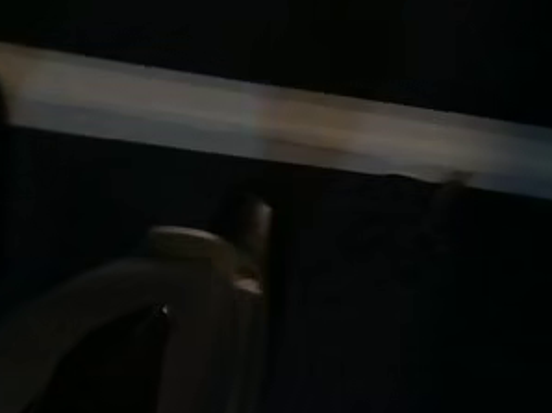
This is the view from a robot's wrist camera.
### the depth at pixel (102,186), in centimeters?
62.1 cm.

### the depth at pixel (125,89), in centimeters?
61.6 cm.

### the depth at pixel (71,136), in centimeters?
62.7 cm.

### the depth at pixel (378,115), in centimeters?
59.8 cm.

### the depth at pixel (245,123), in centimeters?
61.7 cm.

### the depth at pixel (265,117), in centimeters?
61.5 cm.

